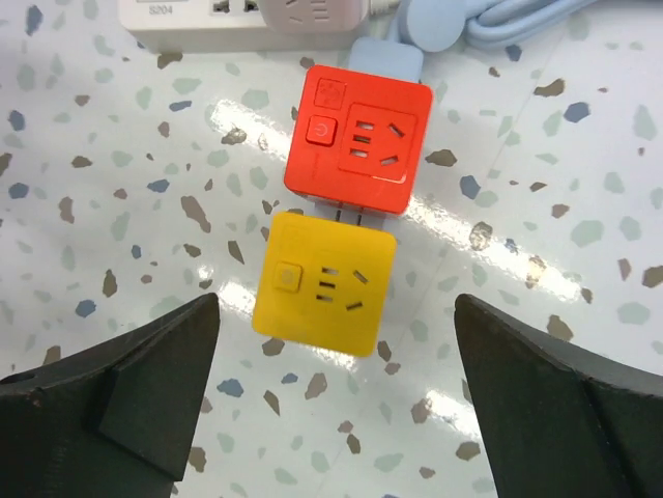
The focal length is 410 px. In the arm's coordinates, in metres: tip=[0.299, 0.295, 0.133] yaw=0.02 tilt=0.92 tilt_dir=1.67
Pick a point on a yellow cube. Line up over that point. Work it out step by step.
Yellow cube: at (323, 282)
Going straight down, the gripper lands at: (345, 297)
Offset right in the picture ~ -0.010 m
Offset up in the picture ~ 0.007 m
Picture right, in the arm's axes = (cos(yaw), sin(yaw)) = (cos(0.02), sin(0.02)) = (1.000, 0.020)
Picture up, in the arm's axes = (-sin(yaw), cos(yaw)) = (-0.020, 1.000)
Move = offset right * picture right + offset up * picture up = -0.010 * (1.000, 0.020) + 0.007 * (-0.020, 1.000) = (-0.010, 0.007) m
Goal = tip + move = (0.299, 0.295) + (-0.010, 0.007) = (0.289, 0.302) m
Distance to move = sqrt((-0.010)**2 + 0.007**2) = 0.012 m
Lined up before the move (within 0.02 m)? 0.012 < 0.02, so yes
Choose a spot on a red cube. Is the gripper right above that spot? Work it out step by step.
Red cube: at (358, 139)
Going straight down, the gripper lands at: (345, 297)
Offset right in the picture ~ 0.006 m
Offset up in the picture ~ 0.073 m
Picture right, in the arm's axes = (cos(yaw), sin(yaw)) = (cos(0.02), sin(0.02)) = (1.000, 0.020)
Picture up, in the arm's axes = (-sin(yaw), cos(yaw)) = (-0.020, 1.000)
Move = offset right * picture right + offset up * picture up = 0.006 * (1.000, 0.020) + 0.073 * (-0.020, 1.000) = (0.005, 0.073) m
Goal = tip + move = (0.299, 0.295) + (0.005, 0.073) = (0.304, 0.368) m
Distance to move = sqrt(0.005**2 + 0.073**2) = 0.073 m
Lined up (within 0.02 m)? 0.073 >= 0.02, so no
